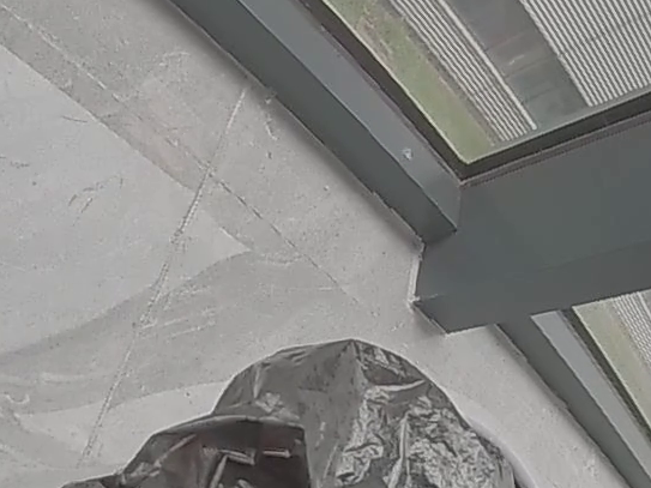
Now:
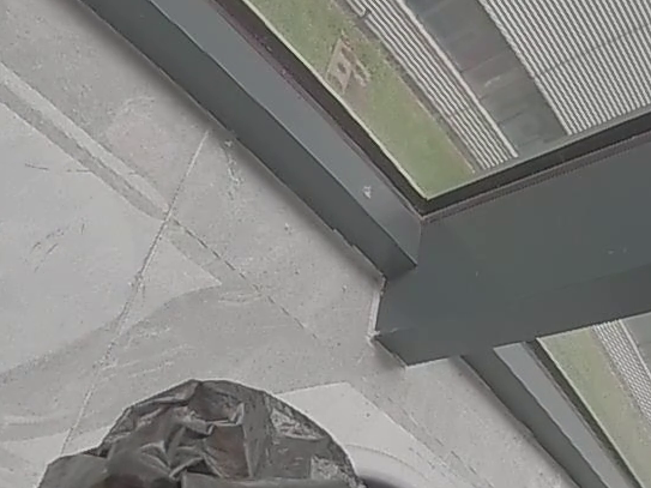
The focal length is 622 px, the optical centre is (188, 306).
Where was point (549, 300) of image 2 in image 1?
[584, 267]
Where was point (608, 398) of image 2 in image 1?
[636, 376]
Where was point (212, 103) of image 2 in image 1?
[251, 59]
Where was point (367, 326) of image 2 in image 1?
[406, 292]
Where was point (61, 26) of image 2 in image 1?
out of view
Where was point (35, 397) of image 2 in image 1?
[73, 355]
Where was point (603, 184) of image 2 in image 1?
[650, 146]
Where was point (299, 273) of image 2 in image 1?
[339, 235]
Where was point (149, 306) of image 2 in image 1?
[189, 263]
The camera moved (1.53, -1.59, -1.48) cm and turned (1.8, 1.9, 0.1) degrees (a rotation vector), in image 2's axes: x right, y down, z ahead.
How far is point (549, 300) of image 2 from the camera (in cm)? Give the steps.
In image 1: (584, 267)
Lens distortion: too large to triangulate
Depth by eye ≈ 49.0 cm
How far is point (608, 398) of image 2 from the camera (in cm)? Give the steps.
In image 1: (636, 376)
Lens distortion: too large to triangulate
Depth by eye ≈ 85.1 cm
